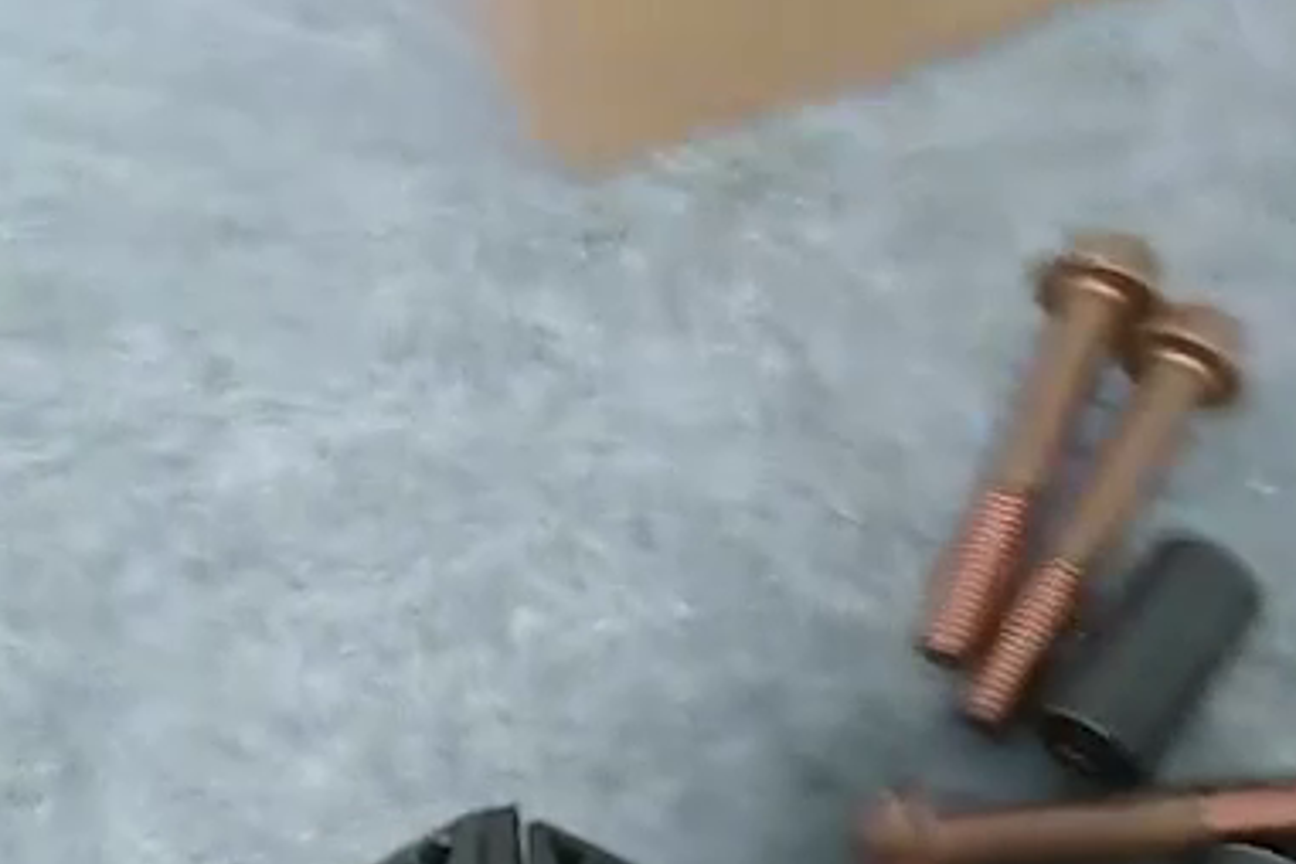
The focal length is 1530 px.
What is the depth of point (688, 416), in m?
0.255
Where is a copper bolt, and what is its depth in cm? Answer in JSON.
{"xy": [1100, 287], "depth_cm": 24.0}
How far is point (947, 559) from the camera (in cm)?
23.5
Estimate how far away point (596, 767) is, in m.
0.232
